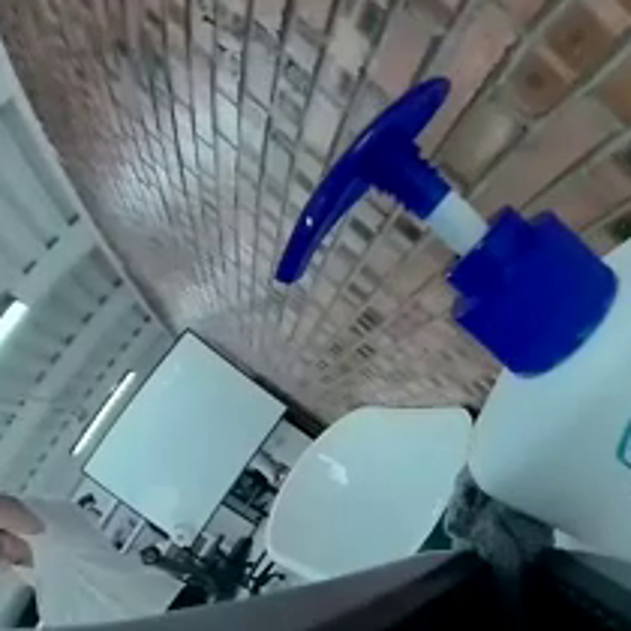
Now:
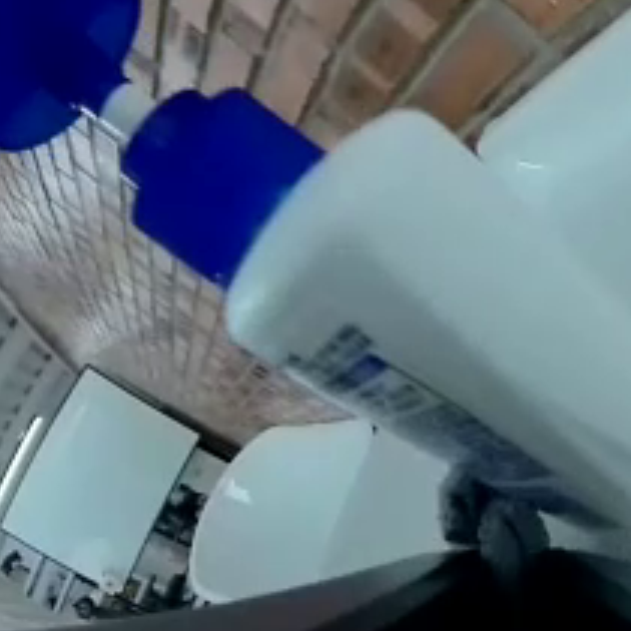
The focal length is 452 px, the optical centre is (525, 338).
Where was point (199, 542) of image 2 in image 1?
[278, 507]
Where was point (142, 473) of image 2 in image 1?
[226, 436]
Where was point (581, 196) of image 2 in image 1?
out of view
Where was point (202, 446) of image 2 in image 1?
[288, 418]
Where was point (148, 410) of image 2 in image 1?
[241, 377]
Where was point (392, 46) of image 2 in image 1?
[583, 37]
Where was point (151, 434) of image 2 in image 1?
[240, 400]
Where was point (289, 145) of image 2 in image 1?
moved
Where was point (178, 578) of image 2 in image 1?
[245, 540]
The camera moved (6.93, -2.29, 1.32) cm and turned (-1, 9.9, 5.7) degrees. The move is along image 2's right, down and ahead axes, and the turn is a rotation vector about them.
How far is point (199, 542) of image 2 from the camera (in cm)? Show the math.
In image 1: (278, 507)
Lens distortion: too large to triangulate
Depth by eye ~ 133.5 cm
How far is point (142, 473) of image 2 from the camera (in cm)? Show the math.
In image 1: (226, 436)
Lens distortion: too large to triangulate
Depth by eye ~ 212.3 cm
